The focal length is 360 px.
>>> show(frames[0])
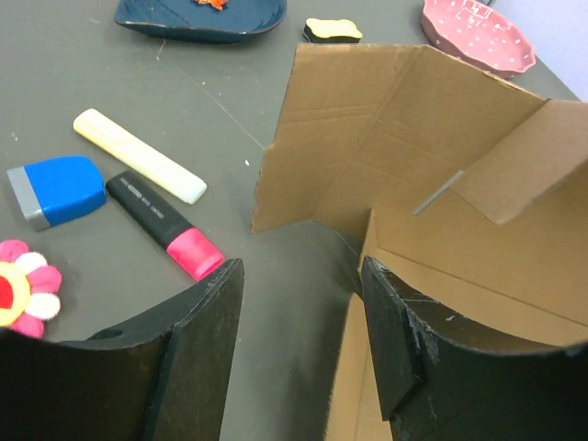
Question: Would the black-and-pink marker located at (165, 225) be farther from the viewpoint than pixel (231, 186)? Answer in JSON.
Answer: {"answer": false}

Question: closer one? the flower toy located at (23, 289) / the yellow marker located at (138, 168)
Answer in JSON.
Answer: {"answer": "flower toy"}

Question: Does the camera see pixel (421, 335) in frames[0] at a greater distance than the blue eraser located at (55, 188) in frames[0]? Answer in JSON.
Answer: {"answer": false}

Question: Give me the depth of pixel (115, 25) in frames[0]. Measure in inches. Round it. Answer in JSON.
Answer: {"answer_in": 15}

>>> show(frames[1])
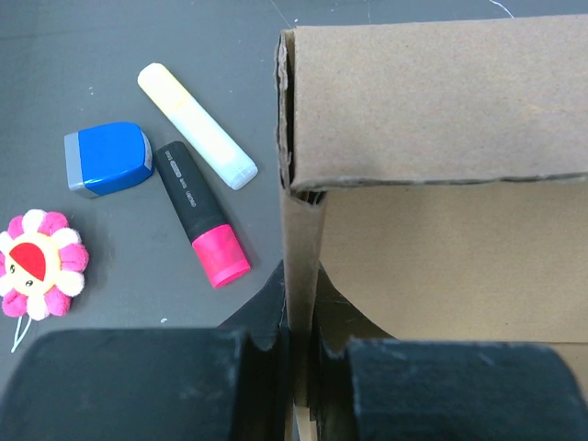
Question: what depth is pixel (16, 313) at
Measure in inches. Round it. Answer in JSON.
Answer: {"answer_in": 9}

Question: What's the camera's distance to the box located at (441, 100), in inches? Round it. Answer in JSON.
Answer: {"answer_in": 3}

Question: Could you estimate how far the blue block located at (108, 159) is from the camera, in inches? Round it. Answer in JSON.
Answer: {"answer_in": 9}

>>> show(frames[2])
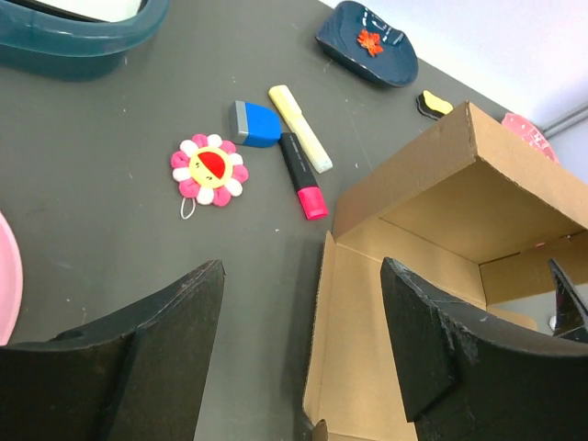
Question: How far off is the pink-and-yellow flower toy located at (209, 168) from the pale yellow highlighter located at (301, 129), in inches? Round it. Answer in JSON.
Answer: {"answer_in": 5}

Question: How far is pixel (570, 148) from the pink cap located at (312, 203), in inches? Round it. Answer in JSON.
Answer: {"answer_in": 32}

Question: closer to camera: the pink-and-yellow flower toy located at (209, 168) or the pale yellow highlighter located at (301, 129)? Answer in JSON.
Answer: {"answer": "pink-and-yellow flower toy"}

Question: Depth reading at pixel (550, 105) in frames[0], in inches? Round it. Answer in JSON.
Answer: {"answer_in": 6}

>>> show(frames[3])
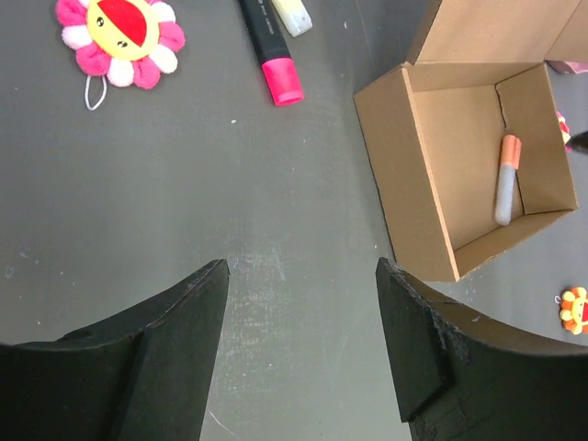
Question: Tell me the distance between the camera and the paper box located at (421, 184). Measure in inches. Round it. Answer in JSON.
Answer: {"answer_in": 12}

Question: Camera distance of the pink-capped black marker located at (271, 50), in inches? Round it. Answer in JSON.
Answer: {"answer_in": 11}

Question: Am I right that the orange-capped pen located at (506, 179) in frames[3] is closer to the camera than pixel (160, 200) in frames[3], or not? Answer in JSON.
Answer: {"answer": false}

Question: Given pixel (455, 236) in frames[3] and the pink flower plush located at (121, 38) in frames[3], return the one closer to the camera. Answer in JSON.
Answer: {"answer": "pink flower plush located at (121, 38) in frames[3]"}

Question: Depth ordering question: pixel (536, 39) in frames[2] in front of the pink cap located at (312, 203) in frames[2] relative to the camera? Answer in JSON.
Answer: {"answer": false}

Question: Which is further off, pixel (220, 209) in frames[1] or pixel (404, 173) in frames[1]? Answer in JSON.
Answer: {"answer": "pixel (220, 209) in frames[1]"}

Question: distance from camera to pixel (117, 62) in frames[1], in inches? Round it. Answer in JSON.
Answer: {"answer_in": 11}

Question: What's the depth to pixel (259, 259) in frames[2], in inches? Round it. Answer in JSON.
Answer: {"answer_in": 13}

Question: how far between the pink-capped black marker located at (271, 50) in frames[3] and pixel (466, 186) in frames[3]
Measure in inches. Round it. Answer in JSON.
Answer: {"answer_in": 11}

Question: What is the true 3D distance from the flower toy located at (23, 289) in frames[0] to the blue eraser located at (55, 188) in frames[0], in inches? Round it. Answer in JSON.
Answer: {"answer_in": 3}

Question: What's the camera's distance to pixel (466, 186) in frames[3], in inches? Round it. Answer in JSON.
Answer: {"answer_in": 16}

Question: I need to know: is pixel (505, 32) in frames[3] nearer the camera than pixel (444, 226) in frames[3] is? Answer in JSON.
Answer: {"answer": false}

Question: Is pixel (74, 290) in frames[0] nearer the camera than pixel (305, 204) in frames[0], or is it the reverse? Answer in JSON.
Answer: {"answer": "pixel (74, 290) in frames[0]"}

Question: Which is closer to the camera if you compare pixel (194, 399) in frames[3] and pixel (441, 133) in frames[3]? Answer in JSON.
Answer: {"answer": "pixel (194, 399) in frames[3]"}

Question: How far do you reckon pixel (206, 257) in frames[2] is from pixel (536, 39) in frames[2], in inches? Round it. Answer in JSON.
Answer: {"answer_in": 29}

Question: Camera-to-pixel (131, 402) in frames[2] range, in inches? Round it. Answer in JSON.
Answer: {"answer_in": 3}

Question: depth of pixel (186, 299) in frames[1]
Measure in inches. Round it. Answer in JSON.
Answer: {"answer_in": 9}

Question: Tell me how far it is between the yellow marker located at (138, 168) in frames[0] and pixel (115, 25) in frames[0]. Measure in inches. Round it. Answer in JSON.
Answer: {"answer_in": 8}

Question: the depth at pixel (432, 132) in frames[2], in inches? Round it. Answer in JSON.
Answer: {"answer_in": 12}

